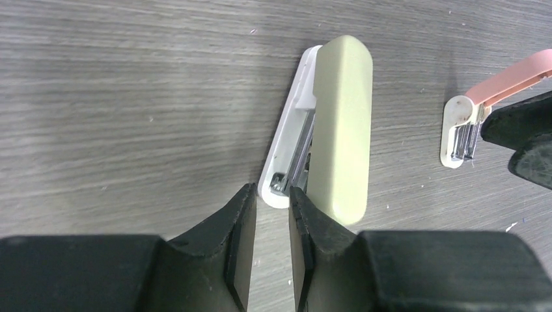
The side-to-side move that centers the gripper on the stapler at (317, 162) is 1 in to the right.
